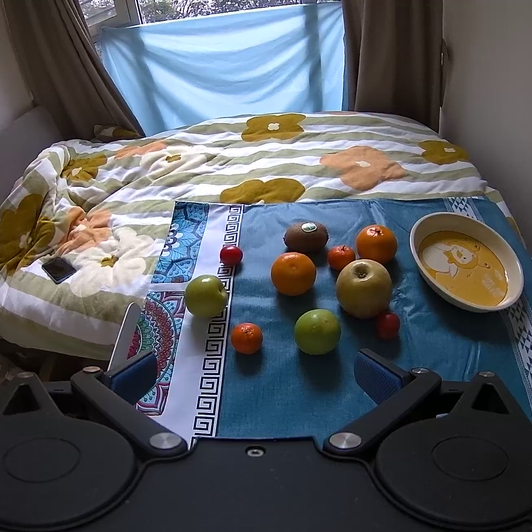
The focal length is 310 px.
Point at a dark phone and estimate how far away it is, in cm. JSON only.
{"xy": [58, 269], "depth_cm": 81.8}
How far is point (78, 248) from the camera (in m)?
0.880
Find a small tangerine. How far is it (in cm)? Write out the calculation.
Pixel: (246, 338)
Endpoints: (230, 338), (262, 338)
Apparent size = 262 - 230 = 32 px
Real size ≈ 3.8 cm
Distance from the camera = focal length × real size / apparent size = 310 × 3.8 / 32 = 36.8 cm
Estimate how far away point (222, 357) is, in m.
0.366
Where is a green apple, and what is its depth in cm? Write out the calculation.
Pixel: (317, 332)
Endpoints: (294, 332), (340, 332)
Apparent size = 340 - 294 = 46 px
Real size ≈ 5.3 cm
Distance from the camera = focal length × real size / apparent size = 310 × 5.3 / 46 = 35.7 cm
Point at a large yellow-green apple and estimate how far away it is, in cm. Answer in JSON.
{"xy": [364, 289], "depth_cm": 34.3}
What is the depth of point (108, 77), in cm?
126.1
